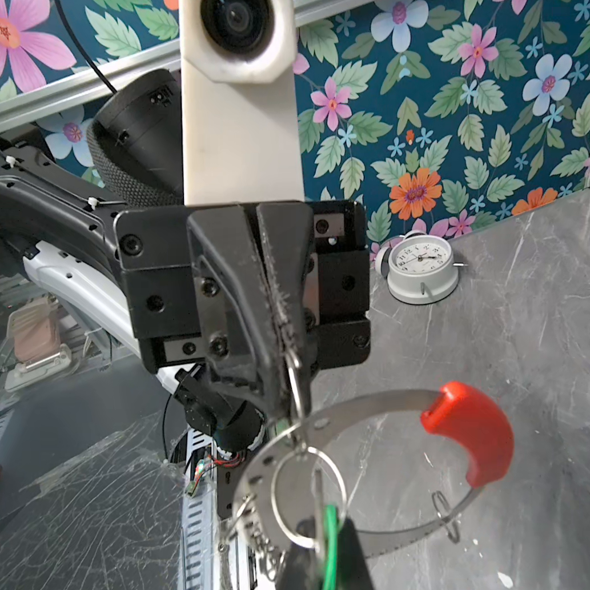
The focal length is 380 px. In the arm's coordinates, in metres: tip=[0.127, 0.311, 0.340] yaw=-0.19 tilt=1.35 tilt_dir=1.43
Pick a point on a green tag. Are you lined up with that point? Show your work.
Green tag: pixel (330, 523)
Going straight down, the gripper lands at: (317, 538)
Error right in the picture ≈ 0.005 m
Error up in the picture ≈ -0.002 m
Picture right, in the arm's axes = (cos(yaw), sin(yaw)) = (cos(-0.19), sin(-0.19)) = (0.982, -0.189)
Picture up, in the arm's axes = (-sin(yaw), cos(yaw)) = (0.189, 0.982)
Move = error right × picture right + error up × picture up = 0.005 × (0.982, -0.189) + (-0.002) × (0.189, 0.982) = (0.005, -0.003) m
Target = tip + move = (0.127, 0.311) + (0.005, -0.003) = (0.132, 0.308) m
Distance to move = √(0.005² + (-0.003)²) = 0.006 m
Lined up (within 0.02 m)? 0.006 < 0.02, so yes
